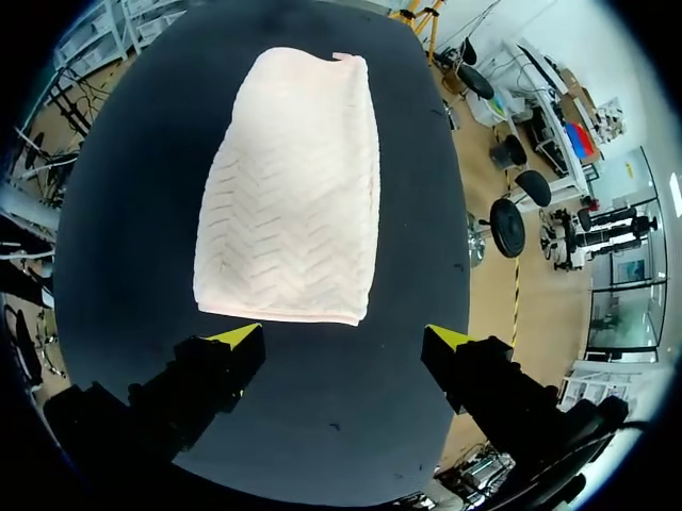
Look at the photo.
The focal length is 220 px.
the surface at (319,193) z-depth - 0.221 m
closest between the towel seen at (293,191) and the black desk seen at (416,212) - The towel
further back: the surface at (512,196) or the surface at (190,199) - The surface at (512,196)
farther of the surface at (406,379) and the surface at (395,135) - The surface at (395,135)
